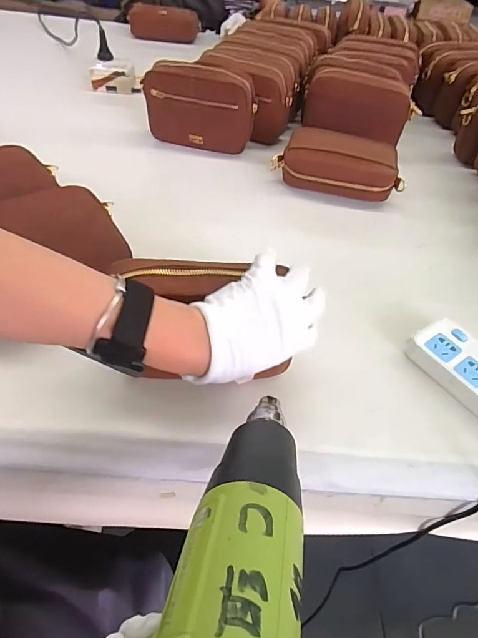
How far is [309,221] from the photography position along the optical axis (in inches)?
25.95

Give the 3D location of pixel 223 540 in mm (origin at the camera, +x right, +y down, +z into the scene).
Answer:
(-8, 120, 211)

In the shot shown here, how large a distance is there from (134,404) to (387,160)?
1.843 ft

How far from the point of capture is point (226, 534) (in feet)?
0.704

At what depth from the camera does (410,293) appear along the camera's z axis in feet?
1.856

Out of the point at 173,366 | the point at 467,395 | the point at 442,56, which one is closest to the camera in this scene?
the point at 173,366

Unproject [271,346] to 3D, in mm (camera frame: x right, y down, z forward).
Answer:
(30, 25, 364)

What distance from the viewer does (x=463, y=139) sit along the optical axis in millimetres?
824

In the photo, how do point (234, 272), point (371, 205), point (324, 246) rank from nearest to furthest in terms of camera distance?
point (234, 272) < point (324, 246) < point (371, 205)

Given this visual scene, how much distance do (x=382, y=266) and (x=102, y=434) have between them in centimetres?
44.1

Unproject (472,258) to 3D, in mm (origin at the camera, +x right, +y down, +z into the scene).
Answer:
(365, -93, 633)

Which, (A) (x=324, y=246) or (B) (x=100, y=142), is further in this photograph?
(B) (x=100, y=142)

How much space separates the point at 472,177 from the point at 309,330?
0.648m

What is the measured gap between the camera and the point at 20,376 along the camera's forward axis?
0.443 meters

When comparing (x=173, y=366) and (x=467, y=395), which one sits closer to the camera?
(x=173, y=366)

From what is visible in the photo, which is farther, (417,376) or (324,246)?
(324,246)

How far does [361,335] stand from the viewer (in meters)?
0.508

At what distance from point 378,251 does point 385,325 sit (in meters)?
0.147

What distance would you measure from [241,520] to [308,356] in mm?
274

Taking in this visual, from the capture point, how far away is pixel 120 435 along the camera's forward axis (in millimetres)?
401

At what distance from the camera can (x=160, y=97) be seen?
753 mm

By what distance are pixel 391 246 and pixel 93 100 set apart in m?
0.744

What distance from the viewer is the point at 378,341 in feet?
1.662
